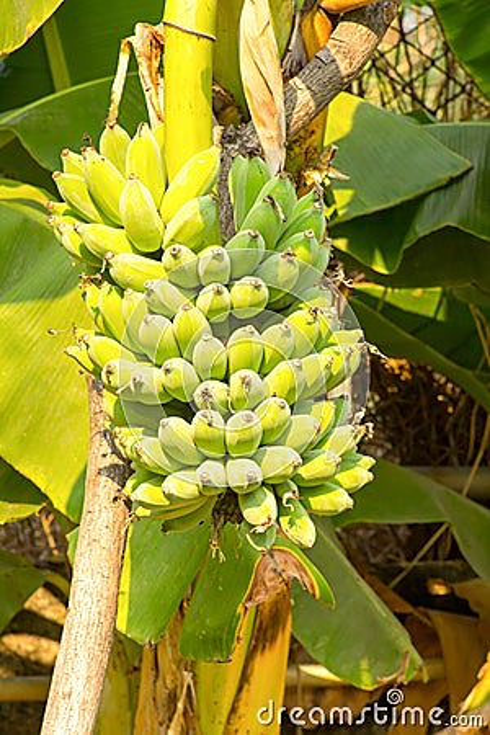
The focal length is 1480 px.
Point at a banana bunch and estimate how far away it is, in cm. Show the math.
Pixel: (213, 337)
Edge pixels: (121, 128), (304, 546)
Apparent size = √((304 − 121)² + (546 − 128)²) = 456 px
Actual size ≈ 62.4 cm
Distance from the camera = focal length × actual size ÷ apparent size = 1480 × 62.4 ÷ 456 = 202.5 cm
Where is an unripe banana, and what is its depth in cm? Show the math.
Pixel: (146, 162)
Edge pixels: (138, 126), (159, 206)
Apparent size = √((159 − 138)² + (206 − 126)²) = 83 px
Actual size ≈ 11.5 cm
Distance from the camera = focal length × actual size ÷ apparent size = 1480 × 11.5 ÷ 83 = 205.1 cm
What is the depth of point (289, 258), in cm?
201.8
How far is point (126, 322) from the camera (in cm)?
200.1
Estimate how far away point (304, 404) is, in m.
2.066
